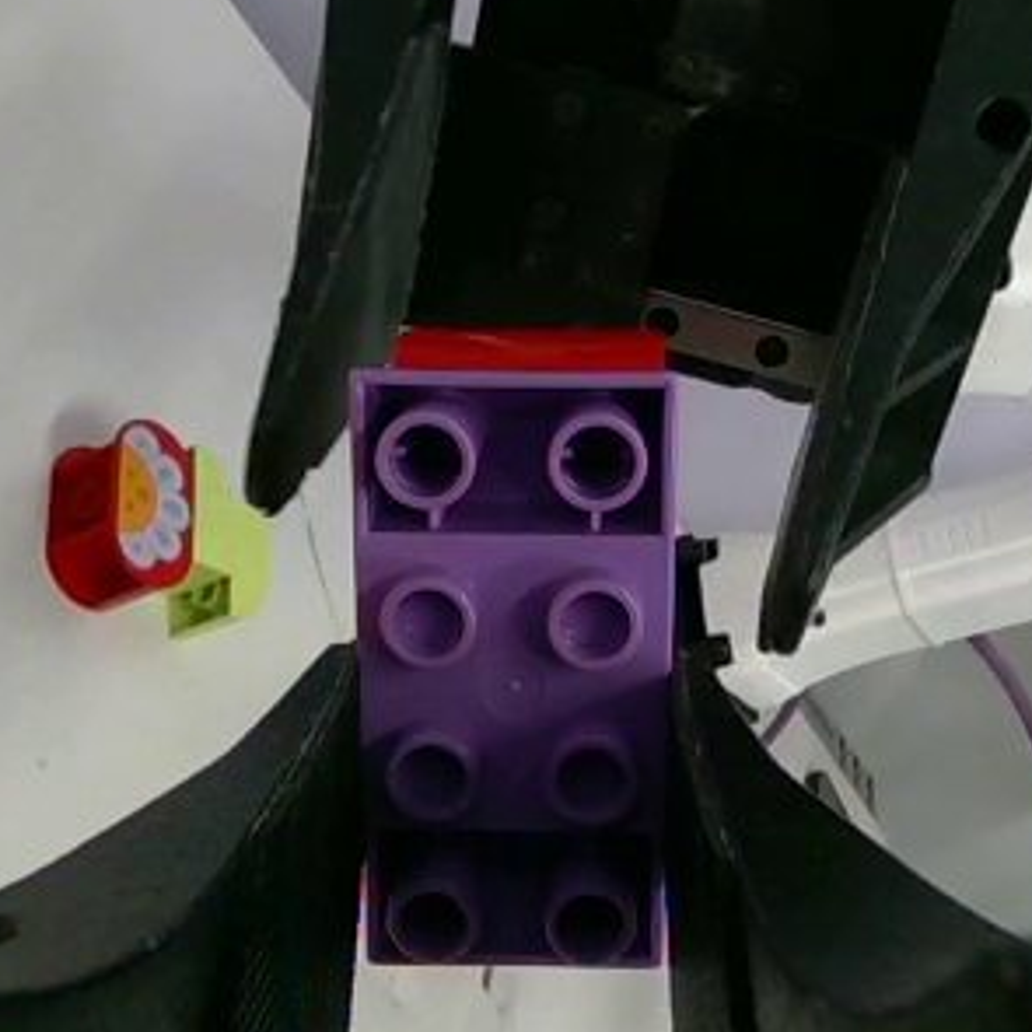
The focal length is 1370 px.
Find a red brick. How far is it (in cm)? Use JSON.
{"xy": [529, 348], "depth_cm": 13.9}
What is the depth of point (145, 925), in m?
0.076
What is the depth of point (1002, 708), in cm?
119.2
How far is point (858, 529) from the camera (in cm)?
20.0
